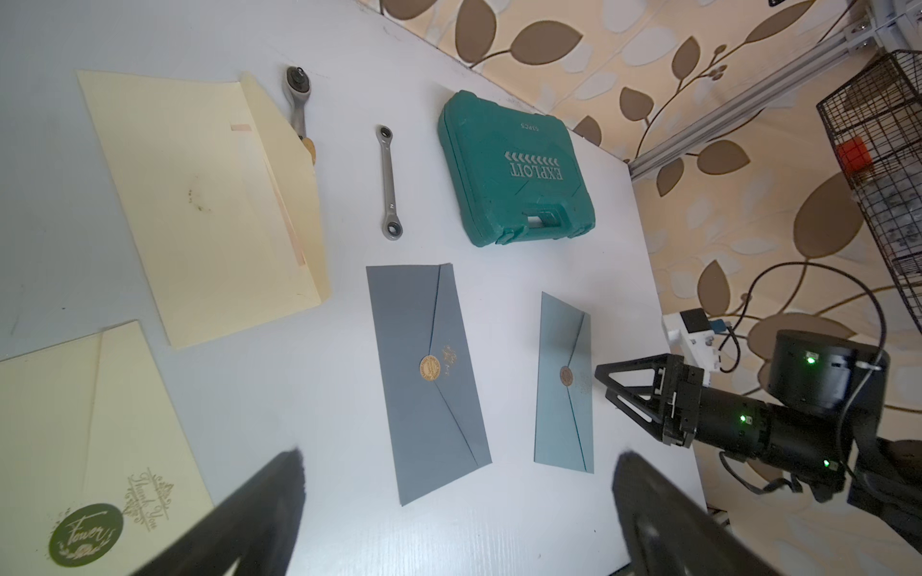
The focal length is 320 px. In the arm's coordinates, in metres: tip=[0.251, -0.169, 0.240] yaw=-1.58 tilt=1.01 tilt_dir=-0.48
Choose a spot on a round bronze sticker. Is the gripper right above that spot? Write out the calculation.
Round bronze sticker: pixel (430, 368)
Spot straight below the gripper: (299, 443)
Error right in the picture ≈ 0.118 m
Error up in the picture ≈ 0.067 m
Picture right, in the arm's axes = (cos(yaw), sin(yaw)) = (cos(-1.58), sin(-1.58)) = (-0.009, -1.000)
Picture up, in the arm's axes = (-sin(yaw), cos(yaw)) = (1.000, -0.009)
Move = error right × picture right + error up × picture up = 0.118 × (-0.009, -1.000) + 0.067 × (1.000, -0.009) = (0.066, -0.119) m
Goal = tip + move = (0.251, -0.169) + (0.066, -0.119) = (0.317, -0.288) m
Length of the move = √(0.066² + (-0.119)²) = 0.136 m
Lined up (within 0.02 m)? 0.136 ≥ 0.02, so no
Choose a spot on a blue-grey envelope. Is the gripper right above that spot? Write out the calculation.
Blue-grey envelope: pixel (564, 358)
Spot straight below the gripper: (299, 443)
Error right in the picture ≈ 0.339 m
Error up in the picture ≈ 0.099 m
Picture right, in the arm's axes = (cos(yaw), sin(yaw)) = (cos(-1.58), sin(-1.58)) = (-0.009, -1.000)
Picture up, in the arm's axes = (-sin(yaw), cos(yaw)) = (1.000, -0.009)
Move = error right × picture right + error up × picture up = 0.339 × (-0.009, -1.000) + 0.099 × (1.000, -0.009) = (0.096, -0.340) m
Goal = tip + move = (0.251, -0.169) + (0.096, -0.340) = (0.347, -0.509) m
Length of the move = √(0.096² + (-0.340)²) = 0.353 m
Lined up (within 0.02 m)? 0.353 ≥ 0.02, so no
